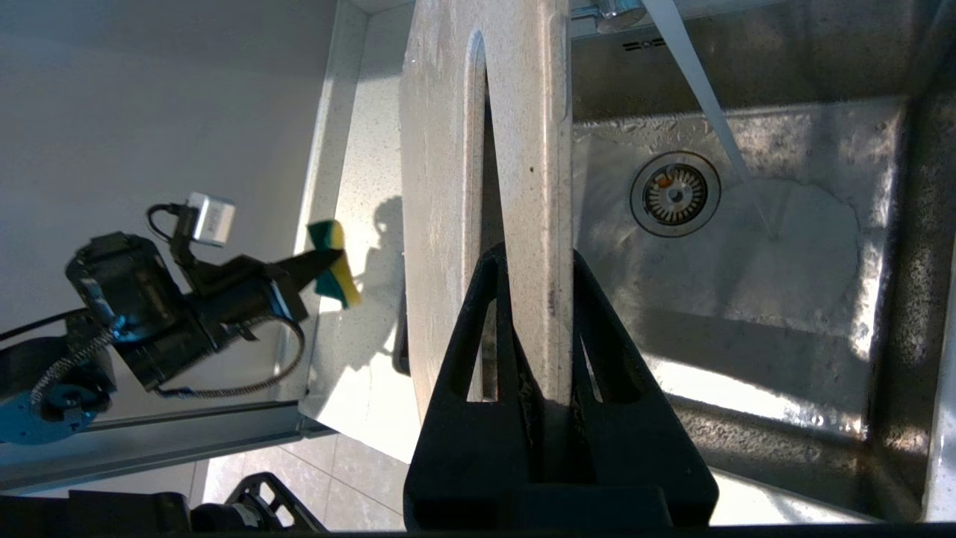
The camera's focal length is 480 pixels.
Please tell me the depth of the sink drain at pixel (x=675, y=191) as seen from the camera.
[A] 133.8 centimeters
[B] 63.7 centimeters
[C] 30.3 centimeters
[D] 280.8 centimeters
[B] 63.7 centimeters
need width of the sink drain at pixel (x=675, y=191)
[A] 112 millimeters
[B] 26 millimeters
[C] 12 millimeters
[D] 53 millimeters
[A] 112 millimeters
